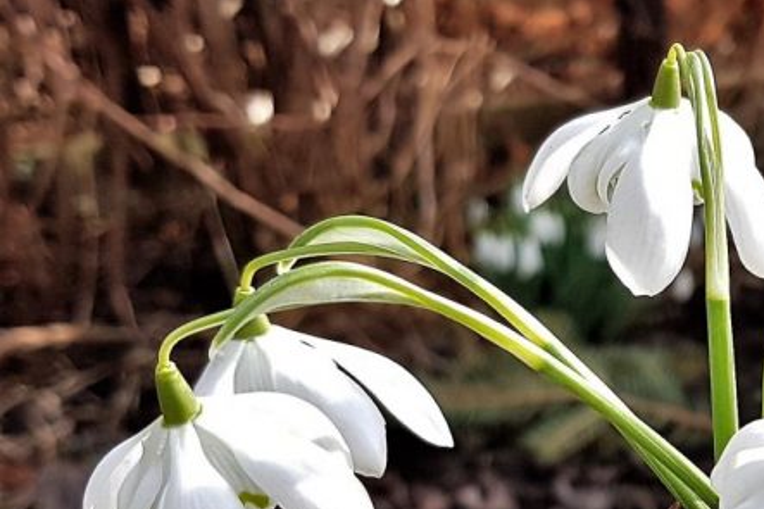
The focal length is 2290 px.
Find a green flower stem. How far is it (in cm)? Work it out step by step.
Pixel: (488, 332)
Edges: (278, 276), (709, 480)
Apparent size = √((709 - 278)² + (480 - 276)²) = 477 px
Physical size ≈ 7.0 cm
Depth = focal length × physical size / apparent size = 2290 × 7.0 / 477 = 33.6 cm
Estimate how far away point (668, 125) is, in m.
0.34
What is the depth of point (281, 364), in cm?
33.8
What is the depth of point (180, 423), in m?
0.31
